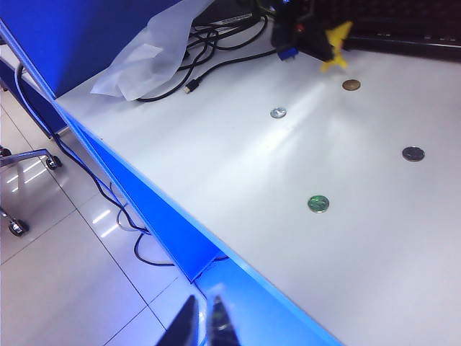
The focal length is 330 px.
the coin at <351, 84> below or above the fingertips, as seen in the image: Above.
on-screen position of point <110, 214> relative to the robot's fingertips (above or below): Above.
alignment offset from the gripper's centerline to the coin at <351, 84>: Right: 5.6 inches and down: 1.4 inches.
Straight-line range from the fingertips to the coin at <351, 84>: 14.3 inches.
